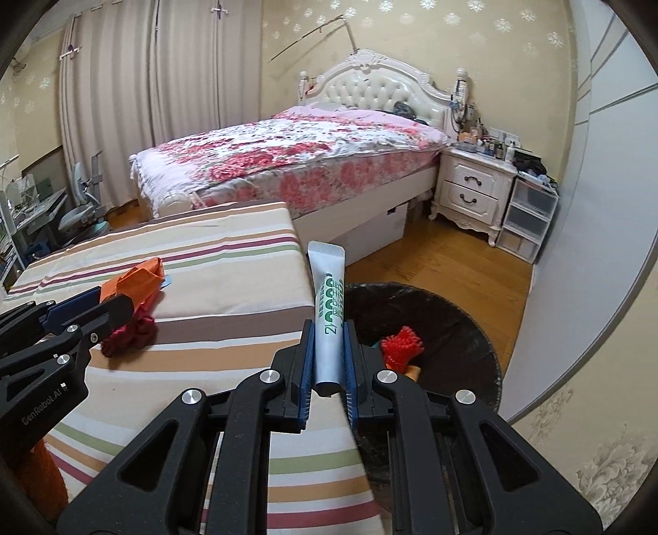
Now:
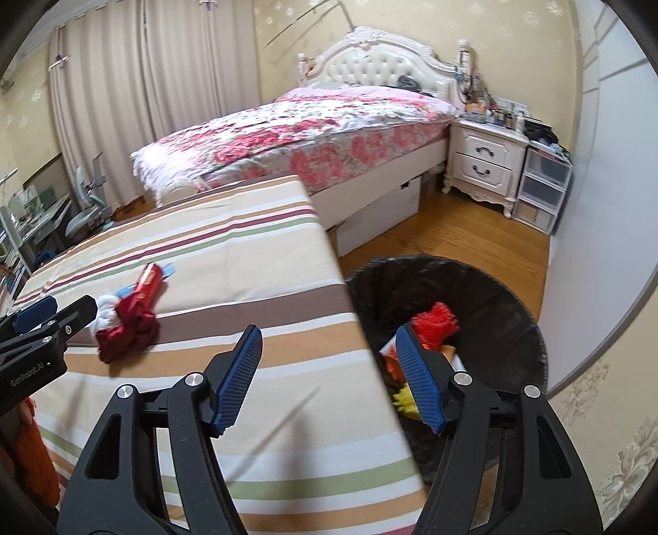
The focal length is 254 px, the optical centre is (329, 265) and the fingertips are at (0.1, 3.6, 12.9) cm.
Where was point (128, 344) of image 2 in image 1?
[128, 342]
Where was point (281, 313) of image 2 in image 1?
[261, 326]
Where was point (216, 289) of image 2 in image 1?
[208, 301]
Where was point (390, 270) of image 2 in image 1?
[361, 296]
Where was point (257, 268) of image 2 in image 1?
[243, 287]
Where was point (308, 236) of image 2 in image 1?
[289, 262]
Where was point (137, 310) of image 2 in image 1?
[139, 314]
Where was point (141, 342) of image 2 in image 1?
[140, 341]
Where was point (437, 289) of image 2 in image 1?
[404, 314]
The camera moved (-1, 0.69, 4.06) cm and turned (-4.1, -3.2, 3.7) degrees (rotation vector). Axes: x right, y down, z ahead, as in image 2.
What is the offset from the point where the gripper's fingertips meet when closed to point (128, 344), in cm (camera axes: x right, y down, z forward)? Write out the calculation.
Same point in image 1: (128, 342)
Lens distortion: too large to triangulate
Depth ≈ 15.4 cm
Right of the camera ≈ -16.7 cm
Down from the camera ≈ 6.5 cm
From the fingertips = (right, down, depth) − fingertips = (-16.7, 6.5, 15.4) − (0.1, 3.6, 12.9) = (-16.8, 2.9, 2.5) cm
Between the fingers? no
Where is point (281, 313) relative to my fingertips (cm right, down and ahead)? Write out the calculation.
Same point in image 1: (261, 326)
Lens distortion: small
Without the rotation = (261, 326) rotated by (4.1, 3.2, -3.7) degrees = (280, 310)
Disparity in y = 310 − 313 = -3 px, too small to triangulate
Depth ≈ 18.5 cm
Right of the camera = (x − centre x) × depth / focal length = (281 − 329) × 18.5 / 254 = -3.5 cm
Down from the camera = (y − centre y) × depth / focal length = (313 − 265) × 18.5 / 254 = 3.5 cm
From the fingertips = (right, down, depth) − fingertips = (-3.5, 3.5, 18.5) − (0.1, 3.6, 12.9) = (-3.6, -0.1, 5.6) cm
Between the fingers? no
